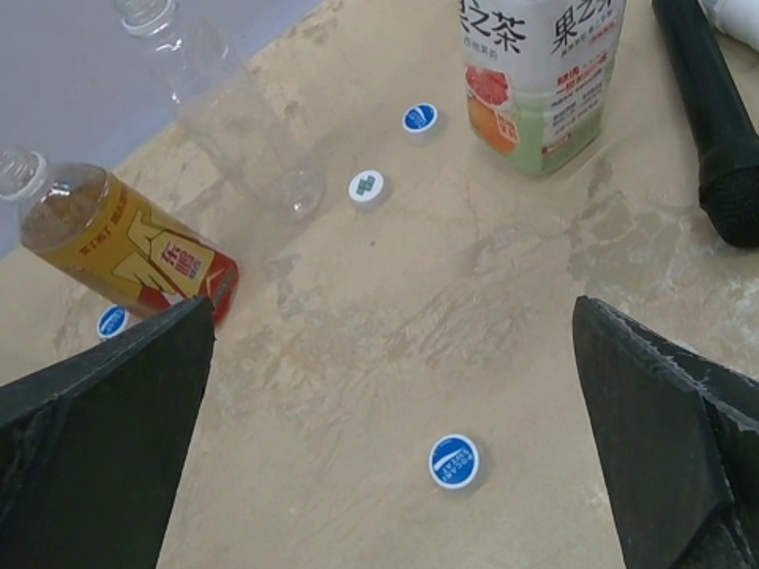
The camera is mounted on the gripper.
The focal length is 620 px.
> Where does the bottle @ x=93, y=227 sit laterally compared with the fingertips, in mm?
183 millimetres left or so.
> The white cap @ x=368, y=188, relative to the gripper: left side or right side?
Left, no doubt.
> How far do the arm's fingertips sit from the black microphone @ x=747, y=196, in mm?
About 261 millimetres from the black microphone @ x=747, y=196.
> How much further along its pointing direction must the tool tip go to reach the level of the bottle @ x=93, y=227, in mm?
That'd be 149 millimetres.
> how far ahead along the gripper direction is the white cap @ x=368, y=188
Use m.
Approx. 0.242 metres.
